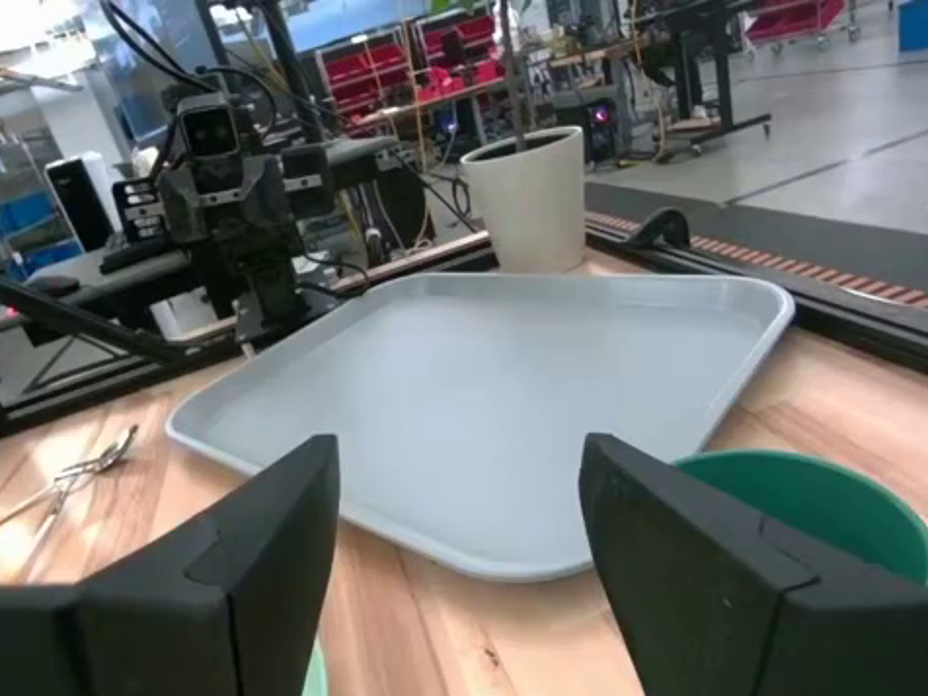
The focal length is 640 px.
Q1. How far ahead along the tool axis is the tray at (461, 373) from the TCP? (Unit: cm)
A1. 40.7 cm

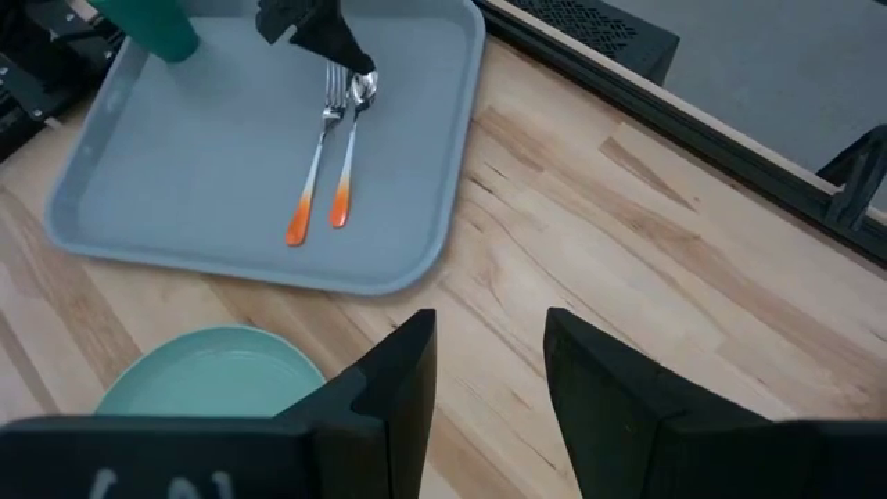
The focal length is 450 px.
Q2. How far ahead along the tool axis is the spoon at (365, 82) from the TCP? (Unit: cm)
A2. 42.5 cm

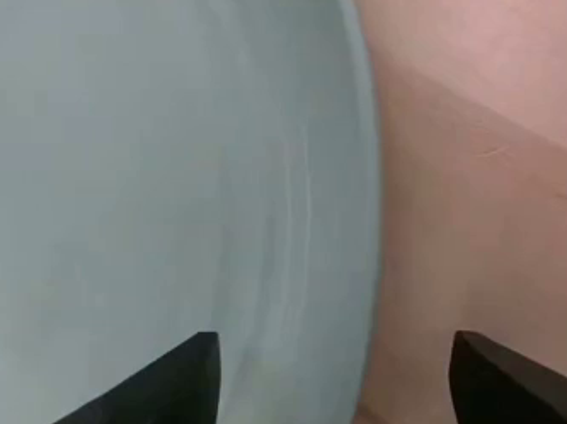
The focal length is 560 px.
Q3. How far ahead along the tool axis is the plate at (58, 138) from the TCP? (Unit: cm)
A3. 5.6 cm

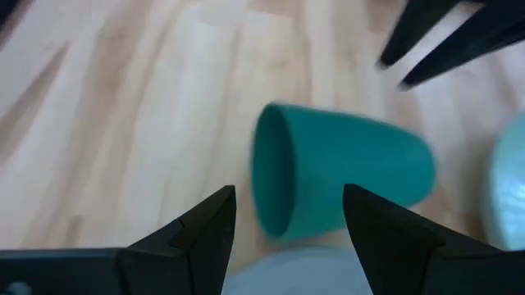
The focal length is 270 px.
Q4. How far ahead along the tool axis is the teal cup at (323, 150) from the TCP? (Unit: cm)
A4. 2.6 cm

